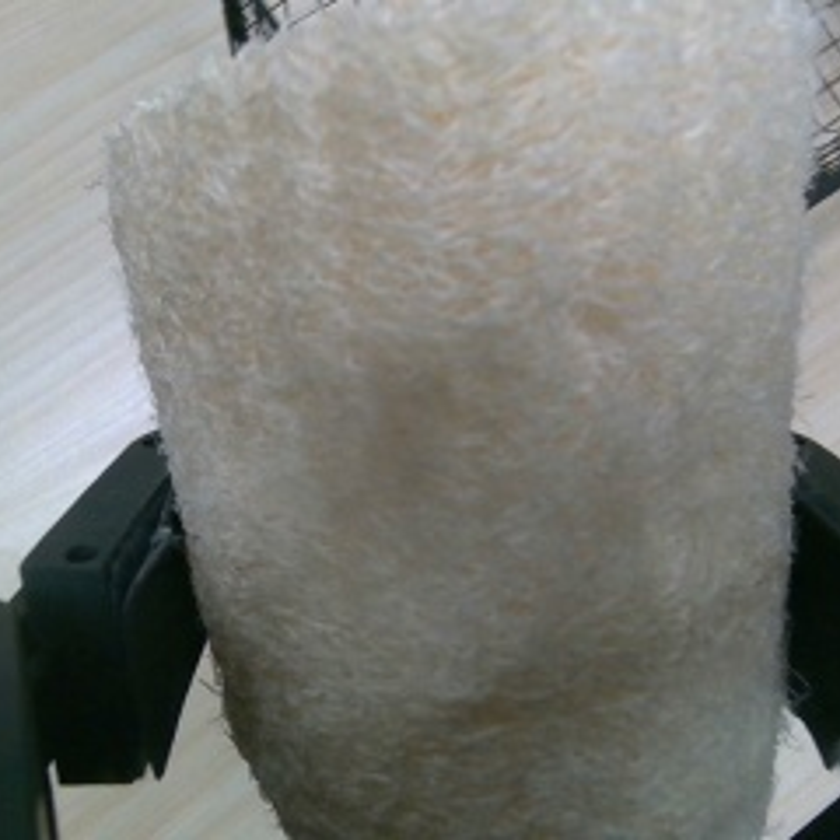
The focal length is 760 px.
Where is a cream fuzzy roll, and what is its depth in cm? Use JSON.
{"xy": [460, 204], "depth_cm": 4.9}
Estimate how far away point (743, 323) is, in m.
0.06
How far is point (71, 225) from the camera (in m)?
0.26
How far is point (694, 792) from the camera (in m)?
0.07
